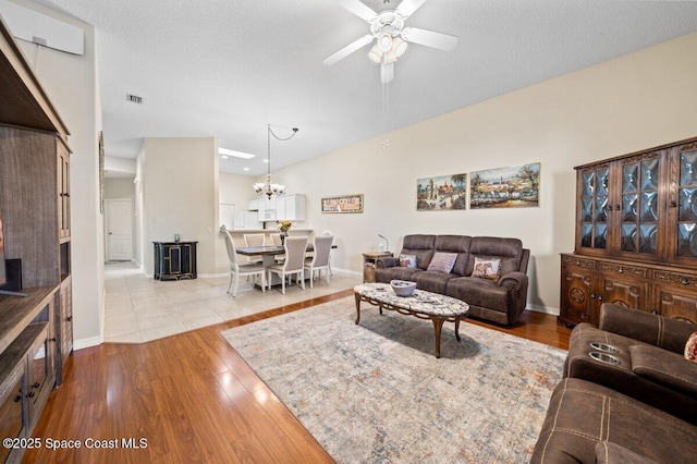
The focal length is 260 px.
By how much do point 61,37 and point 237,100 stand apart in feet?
6.12

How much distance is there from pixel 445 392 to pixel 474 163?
3.46m

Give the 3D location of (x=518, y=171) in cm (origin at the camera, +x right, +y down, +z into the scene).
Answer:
(243, -86, 369)

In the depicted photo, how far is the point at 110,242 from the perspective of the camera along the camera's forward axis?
8.24 metres

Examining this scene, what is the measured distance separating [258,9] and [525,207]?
3.91 metres

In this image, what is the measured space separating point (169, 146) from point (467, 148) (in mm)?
6076

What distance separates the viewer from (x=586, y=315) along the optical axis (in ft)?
9.28

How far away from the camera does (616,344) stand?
1.54m

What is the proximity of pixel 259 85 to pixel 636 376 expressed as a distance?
4.34 metres

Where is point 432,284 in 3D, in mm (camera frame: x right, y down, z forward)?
(1174, 735, 3607)

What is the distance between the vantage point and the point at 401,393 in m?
1.86

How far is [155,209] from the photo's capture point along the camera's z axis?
5.68 metres

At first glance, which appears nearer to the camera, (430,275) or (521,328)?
(521,328)

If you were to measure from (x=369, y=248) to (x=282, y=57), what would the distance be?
390cm

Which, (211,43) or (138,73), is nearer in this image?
(211,43)

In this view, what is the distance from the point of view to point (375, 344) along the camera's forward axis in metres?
2.61

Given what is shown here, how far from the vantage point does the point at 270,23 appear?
244 cm

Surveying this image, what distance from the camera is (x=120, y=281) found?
17.9ft

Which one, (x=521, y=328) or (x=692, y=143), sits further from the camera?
(x=521, y=328)

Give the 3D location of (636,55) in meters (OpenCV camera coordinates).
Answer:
(3.14, -1.93, 2.83)

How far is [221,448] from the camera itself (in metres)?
1.42
